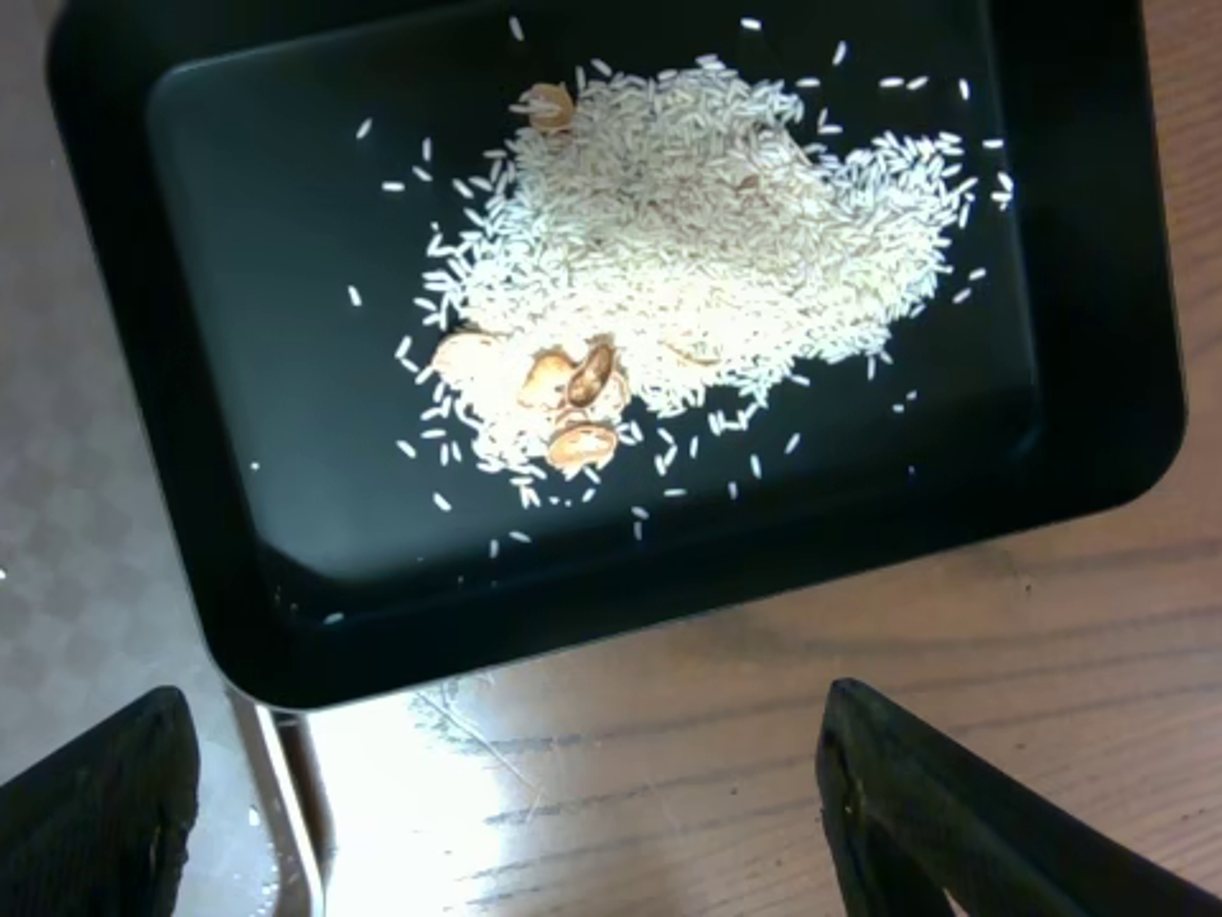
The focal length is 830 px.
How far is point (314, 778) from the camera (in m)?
0.26
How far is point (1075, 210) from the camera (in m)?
0.24
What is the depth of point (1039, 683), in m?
0.28
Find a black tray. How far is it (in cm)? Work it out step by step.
Location: (212, 92)
Opposite edges: (129, 361), (1164, 245)
Apparent size = sqrt((1164 - 129)**2 + (361 - 245)**2) = 1041 px
Actual size ~ 28.0 cm
Distance = focal length * actual size / apparent size = 830 * 28.0 / 1041 = 22.3 cm
